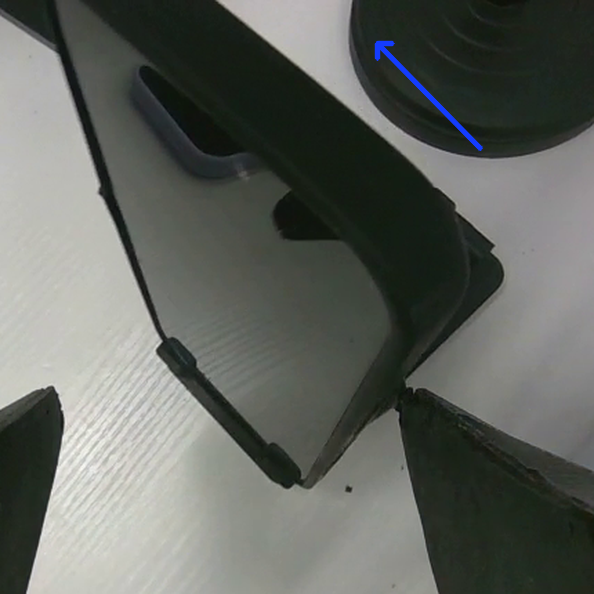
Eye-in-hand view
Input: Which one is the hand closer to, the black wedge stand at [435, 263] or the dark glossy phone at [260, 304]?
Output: the dark glossy phone
